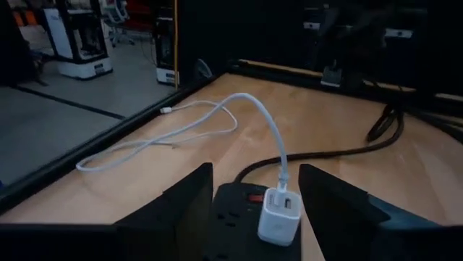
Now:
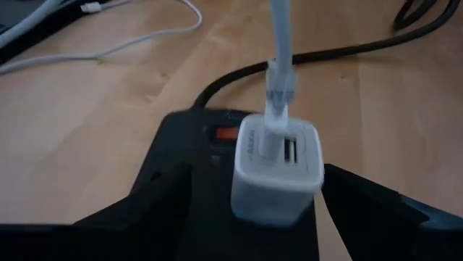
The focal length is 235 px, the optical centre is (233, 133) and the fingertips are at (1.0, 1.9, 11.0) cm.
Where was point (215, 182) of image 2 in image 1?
[251, 223]
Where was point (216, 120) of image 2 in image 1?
[249, 190]
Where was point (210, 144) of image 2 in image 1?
[246, 202]
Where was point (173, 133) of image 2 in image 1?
[227, 195]
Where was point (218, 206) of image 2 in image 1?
[252, 234]
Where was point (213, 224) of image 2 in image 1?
[250, 242]
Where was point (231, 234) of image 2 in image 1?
[258, 248]
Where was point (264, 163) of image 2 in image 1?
[276, 208]
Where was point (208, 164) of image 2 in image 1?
[246, 212]
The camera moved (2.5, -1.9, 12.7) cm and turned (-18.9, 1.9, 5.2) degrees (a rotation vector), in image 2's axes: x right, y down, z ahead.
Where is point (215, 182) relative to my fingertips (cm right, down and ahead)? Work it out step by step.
Match in image 1: (251, 223)
Lens distortion: small
Corrected for the turn = (251, 223) rotated by (18.9, -1.9, -5.2) degrees = (246, 140)
Disparity in y = 140 − 182 = -42 px
Pixels from centre = 140 − 133 = 7 px
Depth = (focal length × move down − pixels from centre × move ahead) / disparity = (235 × (-1.9) − 7 × 12.7) / (-42) = (-446.5 − 88.9) / (-42) = -535.4 / (-42) = 12.7 cm
Right of the camera = (x − centre x) × depth / focal length = (215 − 233) × 12.7 / 235 = -1.0 cm
Down from the camera = (y − centre y) × depth / focal length = (182 − 133) × 12.7 / 235 = 2.6 cm
Offset = (right, down, depth) − fingertips = (-1.0, 2.6, 12.7) − (1.0, 1.9, 11.0) = (-2.0, 0.7, 1.7) cm
Would the fingertips close on that exact spot? maybe
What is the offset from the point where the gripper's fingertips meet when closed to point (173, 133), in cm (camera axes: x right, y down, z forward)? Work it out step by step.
Match in image 1: (227, 195)
Lens distortion: small
Corrected for the turn = (227, 195) rotated by (18.9, -1.9, -5.2) degrees = (221, 117)
Disparity in x = 221 − 173 = 48 px
Pixels from centre = 221 − 233 = -12 px
Depth = (focal length × move right − pixels from centre × move ahead) / disparity = (235 × 2.5 − (-12) × 12.7) / 48 = (587.5 − (-152.4)) / 48 = 739.9 / 48 = 15.4 cm
Right of the camera = (x − centre x) × depth / focal length = (173 − 233) × 15.4 / 235 = -3.9 cm
Down from the camera = (y − centre y) × depth / focal length = (133 − 133) × 15.4 / 235 = 0.0 cm
Offset = (right, down, depth) − fingertips = (-3.9, 0.0, 15.4) − (1.0, 1.9, 11.0) = (-4.9, -1.9, 4.4) cm
Would the fingertips close on that exact spot? no
